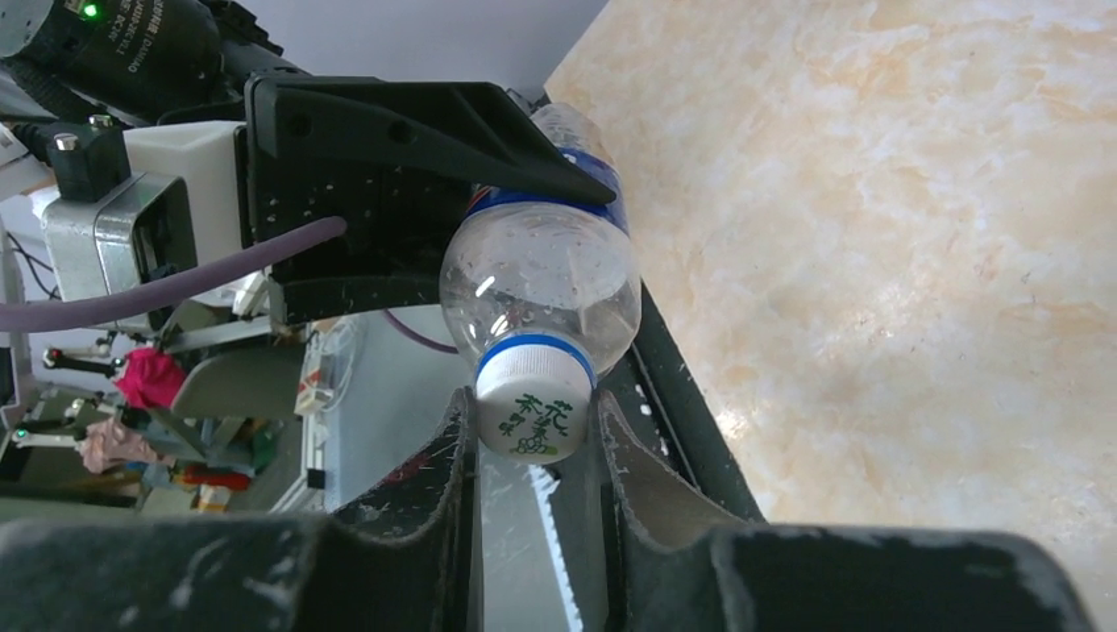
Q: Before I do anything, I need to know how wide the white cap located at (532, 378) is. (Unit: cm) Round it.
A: 3
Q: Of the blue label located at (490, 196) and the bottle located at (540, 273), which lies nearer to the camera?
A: bottle
